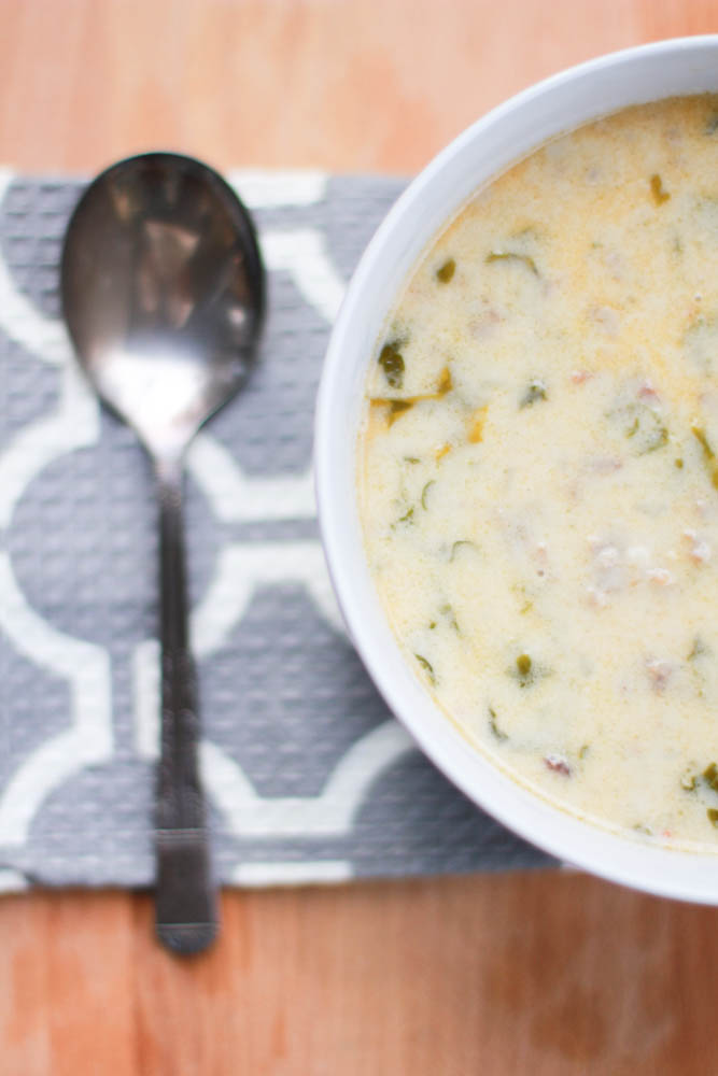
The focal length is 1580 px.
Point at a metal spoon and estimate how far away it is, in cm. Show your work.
Location: (168, 384)
Edges: (157, 153), (184, 949)
Span in the image = √((184 − 157)² + (949 − 153)²) = 796 px
Physical span ≈ 17.4 cm
Distance = focal length × physical span ÷ span in the image = 1580 × 17.4 ÷ 796 = 34.5 cm
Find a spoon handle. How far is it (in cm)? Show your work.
Location: (181, 748)
Edges: (172, 459), (185, 950)
Span in the image = √((185 − 172)² + (950 − 459)²) = 491 px
Physical span ≈ 10.5 cm
Distance = focal length × physical span ÷ span in the image = 1580 × 10.5 ÷ 491 = 33.8 cm
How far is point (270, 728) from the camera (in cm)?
34.3
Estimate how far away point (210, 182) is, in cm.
34.0
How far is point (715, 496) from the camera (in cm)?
30.4
